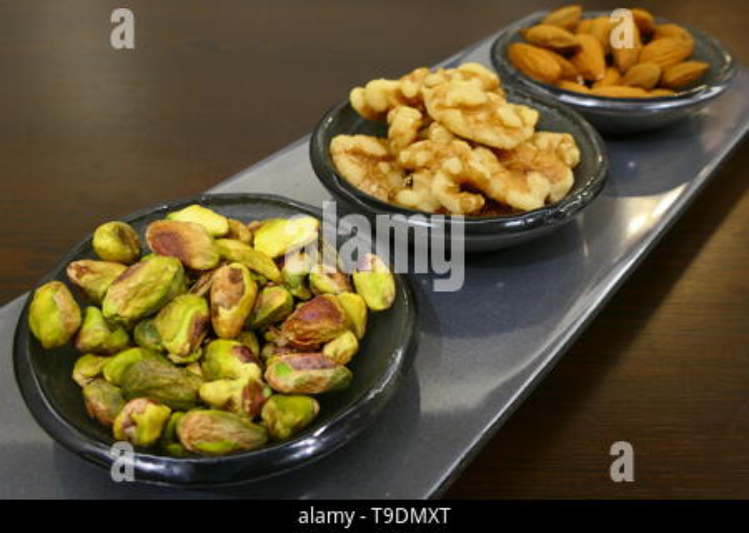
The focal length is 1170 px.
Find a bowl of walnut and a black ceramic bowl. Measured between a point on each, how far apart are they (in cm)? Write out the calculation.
Bowl of walnut: pixel (460, 157), depth ≈ 30.9 cm
Black ceramic bowl: pixel (230, 468), depth ≈ 24.0 cm
Difference in the image plane ≈ 8.8 cm
Depth difference = 30.9 − 24.0 = 6.9 cm
Straight-line distance = √(difference in the image plane² + depth difference²) = √(8.8² + 6.9²) = 11.2 cm
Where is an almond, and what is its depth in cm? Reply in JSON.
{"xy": [551, 37], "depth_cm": 40.0}
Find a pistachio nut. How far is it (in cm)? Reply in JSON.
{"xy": [218, 433], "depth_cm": 24.3}
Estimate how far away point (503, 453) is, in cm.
28.2
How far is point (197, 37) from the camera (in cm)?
48.2
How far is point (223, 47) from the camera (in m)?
0.47
